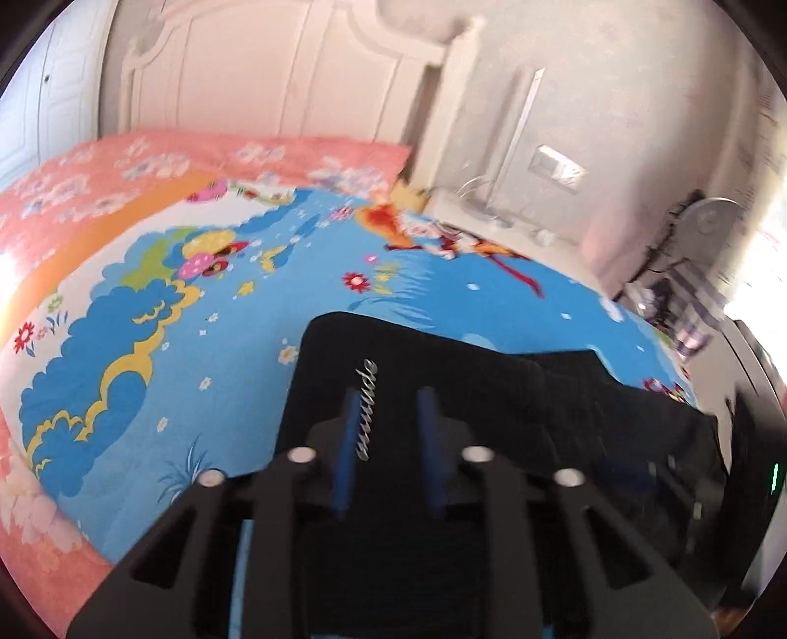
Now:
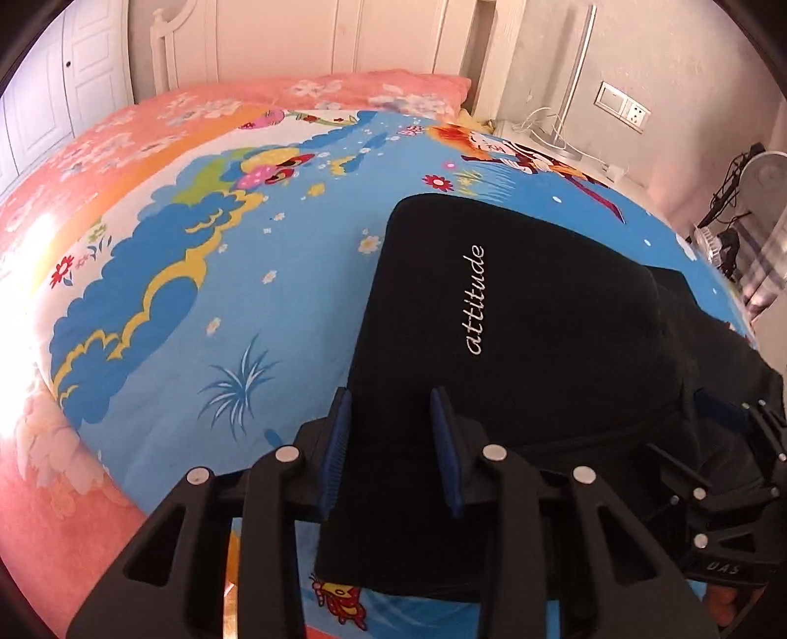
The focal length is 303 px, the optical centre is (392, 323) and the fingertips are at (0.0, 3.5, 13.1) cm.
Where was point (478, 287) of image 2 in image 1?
[368, 401]
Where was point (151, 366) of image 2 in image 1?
[114, 454]
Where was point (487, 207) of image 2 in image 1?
[382, 324]
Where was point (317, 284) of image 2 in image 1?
[243, 393]
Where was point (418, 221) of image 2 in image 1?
[324, 341]
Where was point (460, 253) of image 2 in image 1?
[354, 368]
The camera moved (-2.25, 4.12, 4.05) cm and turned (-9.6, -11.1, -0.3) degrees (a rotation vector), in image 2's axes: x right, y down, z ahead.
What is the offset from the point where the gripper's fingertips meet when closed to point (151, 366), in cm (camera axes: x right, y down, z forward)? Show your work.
Same point in image 1: (114, 454)
Lens distortion: too large to triangulate
Depth by eye ≈ 14.3 cm
Right of the camera ≈ -15.1 cm
Down from the camera ≈ 2.7 cm
Offset = (right, down, depth) − fingertips = (-15.1, 2.7, 14.3) − (0.0, 3.5, 13.1) = (-15.1, -0.8, 1.2) cm
Between the fingers? no
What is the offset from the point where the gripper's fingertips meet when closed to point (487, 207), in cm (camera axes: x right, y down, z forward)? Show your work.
Same point in image 1: (382, 324)
Lens distortion: too large to triangulate
Depth by eye ≈ 17.9 cm
Right of the camera ≈ 6.1 cm
Down from the camera ≈ -7.6 cm
Offset = (right, down, depth) − fingertips = (6.1, -7.6, 17.9) − (0.0, 3.5, 13.1) = (6.1, -11.1, 4.8) cm
Between the fingers? no
